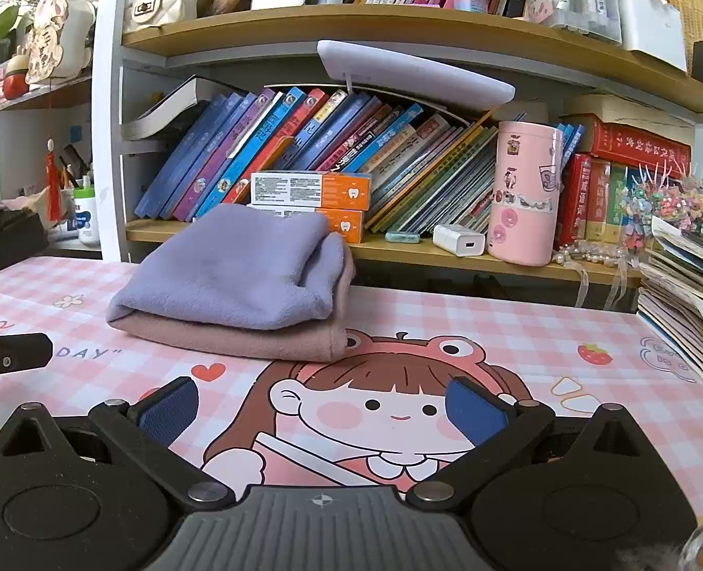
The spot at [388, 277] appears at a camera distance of nineteen inches.
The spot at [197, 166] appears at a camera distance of twenty inches.
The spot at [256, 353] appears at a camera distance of eleven inches.
